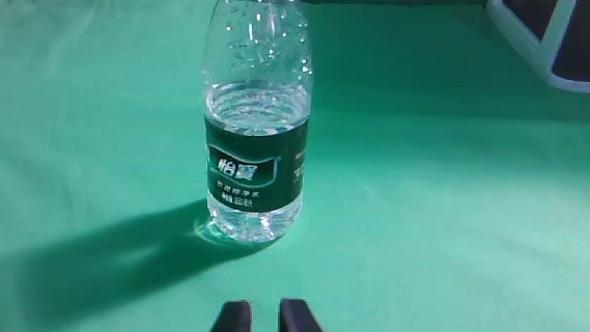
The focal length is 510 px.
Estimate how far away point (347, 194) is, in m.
0.362
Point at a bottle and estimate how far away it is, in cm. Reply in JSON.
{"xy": [256, 118], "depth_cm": 26.3}
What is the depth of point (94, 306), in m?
0.281
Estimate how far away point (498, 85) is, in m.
0.500
